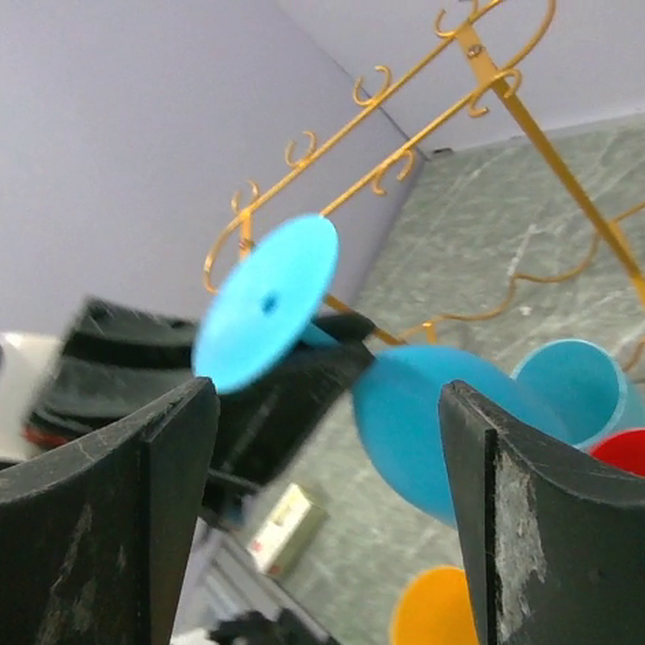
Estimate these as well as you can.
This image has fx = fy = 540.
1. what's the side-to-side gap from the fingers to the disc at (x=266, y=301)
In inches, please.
The lateral move that lines the hand up with the disc at (x=266, y=301) is 1.1 in to the left.
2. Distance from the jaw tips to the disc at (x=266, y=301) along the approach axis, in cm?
To be level with the disc at (x=266, y=301), the gripper must still advance 5.2 cm.
